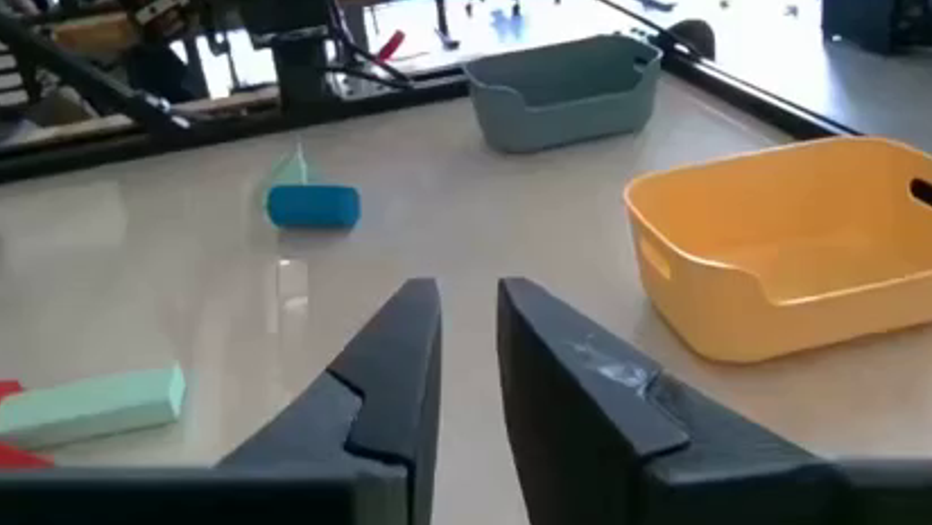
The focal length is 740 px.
> how far is the pale mint block at x=107, y=403 away from the gripper tips
0.299 meters
